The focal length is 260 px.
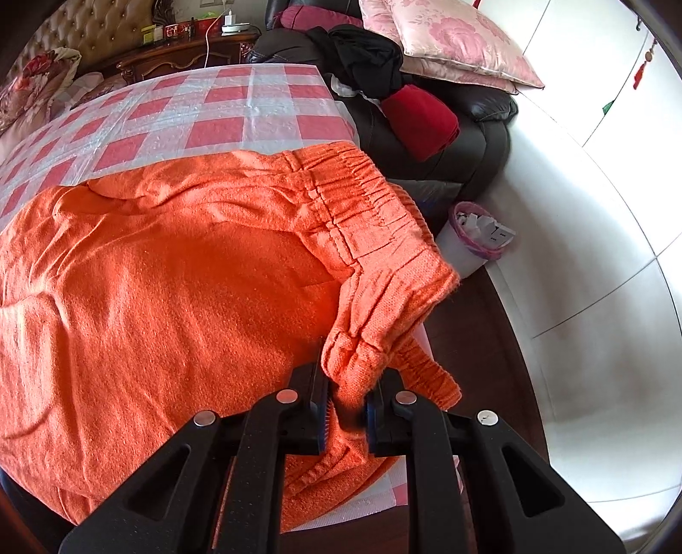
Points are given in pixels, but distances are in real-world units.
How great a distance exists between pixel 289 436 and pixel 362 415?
1.21 inches

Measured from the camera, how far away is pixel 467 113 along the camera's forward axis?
71.9 centimetres

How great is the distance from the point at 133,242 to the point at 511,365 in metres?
1.162

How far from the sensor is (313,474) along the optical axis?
0.085 meters

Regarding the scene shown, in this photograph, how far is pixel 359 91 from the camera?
0.618 metres

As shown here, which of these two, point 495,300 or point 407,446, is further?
point 495,300

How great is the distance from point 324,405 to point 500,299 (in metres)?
1.127

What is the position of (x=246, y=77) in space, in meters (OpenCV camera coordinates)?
(-0.154, -0.326, 0.327)

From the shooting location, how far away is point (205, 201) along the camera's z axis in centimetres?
15.6

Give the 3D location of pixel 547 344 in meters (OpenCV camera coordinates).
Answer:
(0.765, 0.244, 0.750)

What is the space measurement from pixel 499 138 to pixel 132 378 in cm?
107.3

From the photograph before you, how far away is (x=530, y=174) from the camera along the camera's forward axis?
0.731 meters

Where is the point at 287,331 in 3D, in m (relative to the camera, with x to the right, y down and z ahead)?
(-0.026, 0.026, 0.125)

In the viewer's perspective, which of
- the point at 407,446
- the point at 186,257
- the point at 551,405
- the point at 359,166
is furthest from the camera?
the point at 551,405

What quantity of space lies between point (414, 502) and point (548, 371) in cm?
108.4

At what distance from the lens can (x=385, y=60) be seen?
0.547 meters

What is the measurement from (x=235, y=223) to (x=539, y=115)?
3.414 feet

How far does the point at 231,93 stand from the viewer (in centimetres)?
28.9

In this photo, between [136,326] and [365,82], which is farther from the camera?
[365,82]

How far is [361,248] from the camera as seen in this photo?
138mm

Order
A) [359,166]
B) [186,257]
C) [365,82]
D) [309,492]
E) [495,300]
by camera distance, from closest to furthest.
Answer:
[309,492], [186,257], [359,166], [365,82], [495,300]

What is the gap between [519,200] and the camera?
2.650ft

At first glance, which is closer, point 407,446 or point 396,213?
point 407,446
